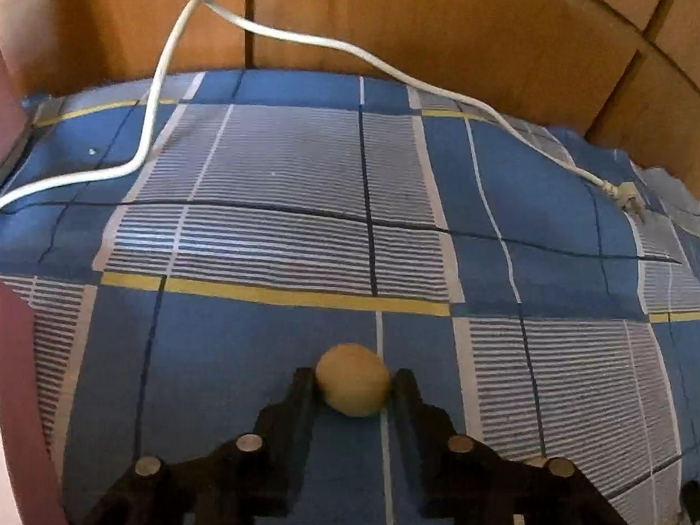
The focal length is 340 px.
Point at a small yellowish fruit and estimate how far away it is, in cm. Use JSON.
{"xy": [353, 378], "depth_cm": 11.1}
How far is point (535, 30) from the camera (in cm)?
21.4
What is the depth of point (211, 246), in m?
0.15
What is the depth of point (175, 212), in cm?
15.3
